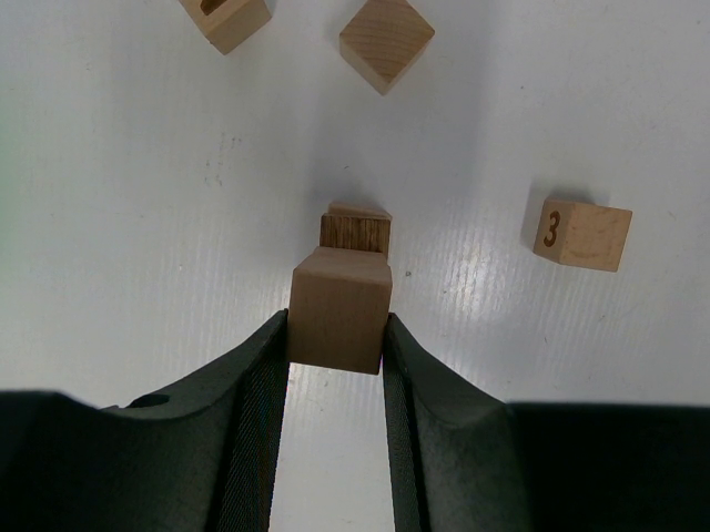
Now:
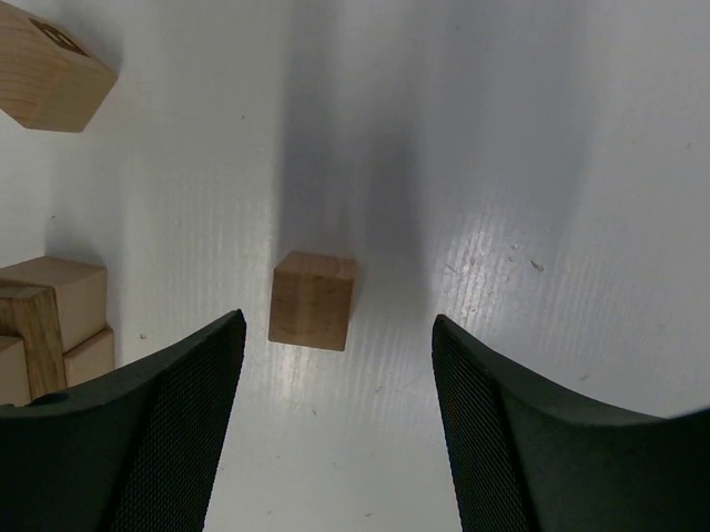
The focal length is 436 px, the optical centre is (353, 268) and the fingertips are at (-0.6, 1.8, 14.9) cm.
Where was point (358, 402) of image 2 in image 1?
[583, 330]
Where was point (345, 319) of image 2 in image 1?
[622, 244]
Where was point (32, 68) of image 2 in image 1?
[405, 35]
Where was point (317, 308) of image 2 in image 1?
[603, 235]
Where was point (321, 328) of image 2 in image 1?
[603, 252]
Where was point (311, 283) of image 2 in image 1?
[600, 214]
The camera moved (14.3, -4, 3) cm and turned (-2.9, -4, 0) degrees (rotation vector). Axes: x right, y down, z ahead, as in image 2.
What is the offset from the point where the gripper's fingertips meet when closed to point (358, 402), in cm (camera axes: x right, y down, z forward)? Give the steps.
Match in image 1: (583, 330)
Lens distortion: small
Corrected for the turn = (583, 330) rotated by (2.9, 4, 0) degrees = (622, 310)
Disparity in x = 622 - 358 = 264 px
Pixels from centre = 622 - 353 = 269 px
Depth = (focal length * move right - pixels from centre * move ahead) / disparity = (436 * 14.3 - 269 * 3) / 264 = (6234.8 - 807) / 264 = 5427.8 / 264 = 20.6 cm
Right of the camera = (x - centre x) * depth / focal length = (358 - 353) * 20.6 / 436 = 0.2 cm
Down from the camera = (y - centre y) * depth / focal length = (402 - 268) * 20.6 / 436 = 6.3 cm
From the fingertips = (right, down, depth) - fingertips = (0.2, 6.3, 20.6) - (-0.6, 1.8, 14.9) = (0.8, 4.5, 5.7) cm
Would closing now pinch that exact spot? no
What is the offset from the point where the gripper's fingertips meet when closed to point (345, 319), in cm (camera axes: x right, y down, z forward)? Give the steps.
Match in image 1: (622, 244)
Lens distortion: small
Corrected for the turn = (622, 244) rotated by (2.9, 4, 0) degrees = (667, 220)
Disparity in x = 667 - 345 = 322 px
Pixels from centre = 667 - 353 = 314 px
Depth = (focal length * move right - pixels from centre * move ahead) / disparity = (436 * 14.3 - 314 * 3) / 322 = (6234.8 - 942) / 322 = 5292.8 / 322 = 16.4 cm
Right of the camera = (x - centre x) * depth / focal length = (345 - 353) * 16.4 / 436 = -0.3 cm
Down from the camera = (y - centre y) * depth / focal length = (319 - 268) * 16.4 / 436 = 1.9 cm
From the fingertips = (right, down, depth) - fingertips = (-0.3, 1.9, 16.4) - (-0.6, 1.8, 14.9) = (0.3, 0.1, 1.5) cm
Would closing now pinch that exact spot? maybe
